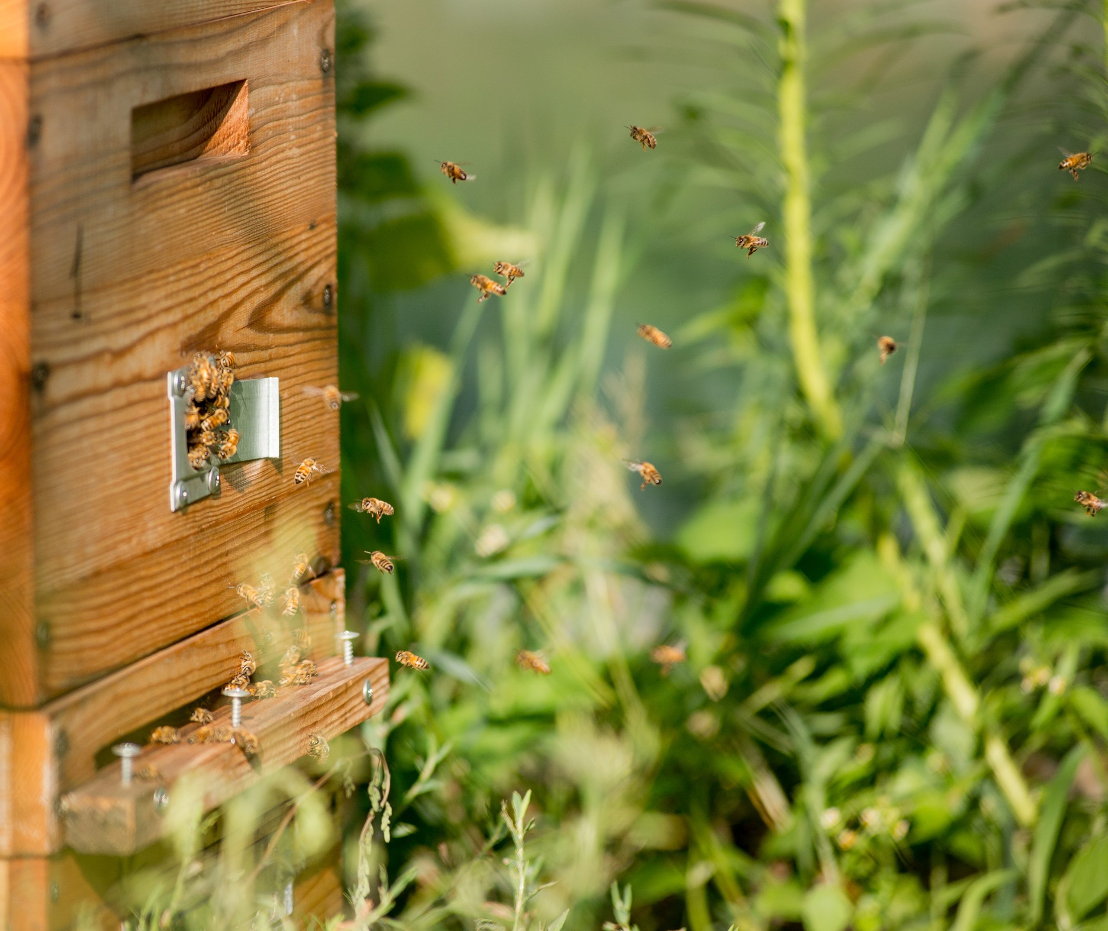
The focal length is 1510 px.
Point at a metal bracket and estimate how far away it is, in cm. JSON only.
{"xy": [243, 418], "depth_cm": 58.5}
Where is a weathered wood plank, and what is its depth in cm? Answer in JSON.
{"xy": [222, 764], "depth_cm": 54.0}
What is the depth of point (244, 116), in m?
0.578
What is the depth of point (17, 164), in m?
0.480
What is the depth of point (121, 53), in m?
0.510
